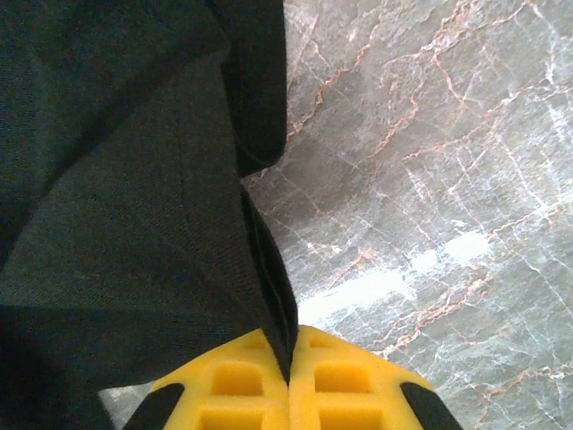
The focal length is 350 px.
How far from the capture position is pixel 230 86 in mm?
120

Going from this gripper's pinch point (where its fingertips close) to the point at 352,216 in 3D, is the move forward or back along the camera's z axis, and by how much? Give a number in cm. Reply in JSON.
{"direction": "forward", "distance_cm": 3.3}

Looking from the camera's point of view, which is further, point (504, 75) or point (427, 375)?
point (427, 375)

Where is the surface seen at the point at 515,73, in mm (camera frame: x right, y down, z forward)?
(71, -43, 109)

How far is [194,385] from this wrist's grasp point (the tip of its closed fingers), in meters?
0.035

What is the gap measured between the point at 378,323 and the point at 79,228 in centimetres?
11.5

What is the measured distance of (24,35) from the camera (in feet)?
0.415

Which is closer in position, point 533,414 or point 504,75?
point 504,75

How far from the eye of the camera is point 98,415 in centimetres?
17.6

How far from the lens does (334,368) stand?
7.1cm

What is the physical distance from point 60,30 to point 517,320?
20.3cm

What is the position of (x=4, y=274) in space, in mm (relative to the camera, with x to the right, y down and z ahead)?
(-94, 21, 115)

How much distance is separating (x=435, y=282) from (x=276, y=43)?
4.03 inches

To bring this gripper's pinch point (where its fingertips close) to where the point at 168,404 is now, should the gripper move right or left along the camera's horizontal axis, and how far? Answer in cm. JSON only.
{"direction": "left", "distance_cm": 2.0}

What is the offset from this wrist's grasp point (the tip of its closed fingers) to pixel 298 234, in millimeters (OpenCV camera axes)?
(3, -27, 37)

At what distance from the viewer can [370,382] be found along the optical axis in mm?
66

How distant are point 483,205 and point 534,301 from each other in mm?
44

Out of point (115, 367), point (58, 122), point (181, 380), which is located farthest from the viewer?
point (115, 367)

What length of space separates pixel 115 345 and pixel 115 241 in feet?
0.236

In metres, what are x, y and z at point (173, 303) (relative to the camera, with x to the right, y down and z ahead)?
(-0.041, 0.032, 0.122)

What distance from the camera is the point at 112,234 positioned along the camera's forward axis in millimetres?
117

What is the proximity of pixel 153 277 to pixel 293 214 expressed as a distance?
0.053m

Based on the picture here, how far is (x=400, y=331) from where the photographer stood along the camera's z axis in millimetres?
139

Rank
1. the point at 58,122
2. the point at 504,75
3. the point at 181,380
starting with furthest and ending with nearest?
the point at 58,122 > the point at 504,75 > the point at 181,380

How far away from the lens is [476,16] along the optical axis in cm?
10.5

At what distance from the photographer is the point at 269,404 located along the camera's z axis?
0.057m
